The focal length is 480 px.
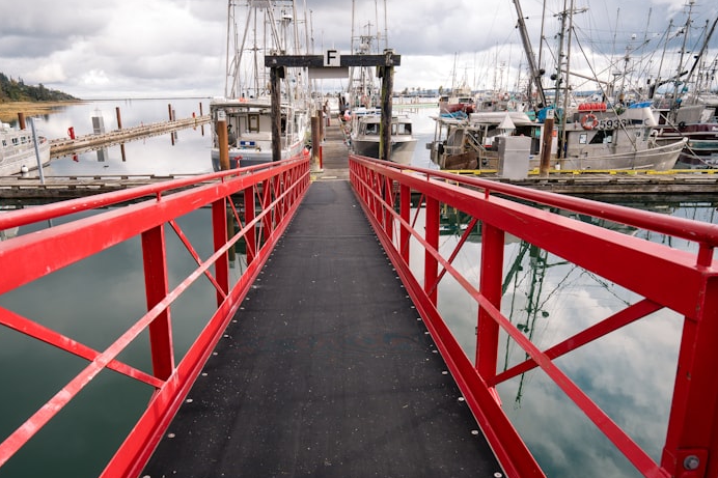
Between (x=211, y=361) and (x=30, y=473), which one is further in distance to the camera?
(x=30, y=473)

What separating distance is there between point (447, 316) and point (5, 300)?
9.79m

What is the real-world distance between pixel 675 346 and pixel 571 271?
469cm

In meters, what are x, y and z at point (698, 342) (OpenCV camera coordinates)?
(1.05, 0.33, 1.53)

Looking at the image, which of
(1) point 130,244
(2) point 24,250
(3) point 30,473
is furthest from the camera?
(1) point 130,244

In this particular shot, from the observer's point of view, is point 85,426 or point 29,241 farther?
point 85,426

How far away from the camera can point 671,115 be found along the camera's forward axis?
44.6m

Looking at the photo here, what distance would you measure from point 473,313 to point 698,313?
8.57 m

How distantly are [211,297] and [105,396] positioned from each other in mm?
4870

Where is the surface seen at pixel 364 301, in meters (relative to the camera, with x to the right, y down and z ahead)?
(0.06, 0.77, 5.81)

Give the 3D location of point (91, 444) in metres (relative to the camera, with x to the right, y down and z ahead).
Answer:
(-3.27, 2.51, 5.48)

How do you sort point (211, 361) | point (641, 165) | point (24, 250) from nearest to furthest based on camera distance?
point (24, 250) < point (211, 361) < point (641, 165)

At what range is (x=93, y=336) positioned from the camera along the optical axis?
8533mm

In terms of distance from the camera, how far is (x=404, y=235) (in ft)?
22.9

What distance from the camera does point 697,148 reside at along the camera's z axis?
34.7 m

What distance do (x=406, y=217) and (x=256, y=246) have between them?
2321mm

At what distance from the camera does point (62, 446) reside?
5.40m

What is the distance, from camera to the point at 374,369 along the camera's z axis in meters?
4.10

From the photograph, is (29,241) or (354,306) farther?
(354,306)

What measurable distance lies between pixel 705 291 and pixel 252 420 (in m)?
2.79

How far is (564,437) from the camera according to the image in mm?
6088

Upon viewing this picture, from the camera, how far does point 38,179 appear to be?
751 inches

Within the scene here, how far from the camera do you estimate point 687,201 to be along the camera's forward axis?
65.6 feet
